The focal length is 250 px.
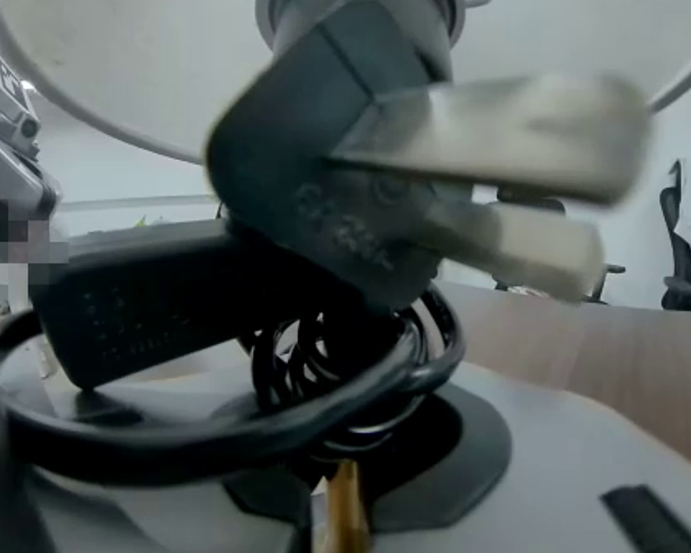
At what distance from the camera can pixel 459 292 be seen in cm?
54.4

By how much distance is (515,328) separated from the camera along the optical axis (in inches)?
13.53

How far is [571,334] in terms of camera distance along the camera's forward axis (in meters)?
0.28

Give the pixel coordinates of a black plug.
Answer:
(338, 195)

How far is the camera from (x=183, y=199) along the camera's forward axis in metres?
3.95

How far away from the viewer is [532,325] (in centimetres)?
34.0

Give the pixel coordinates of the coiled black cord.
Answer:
(260, 376)

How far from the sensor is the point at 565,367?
0.747ft

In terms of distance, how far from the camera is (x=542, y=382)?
0.22 m
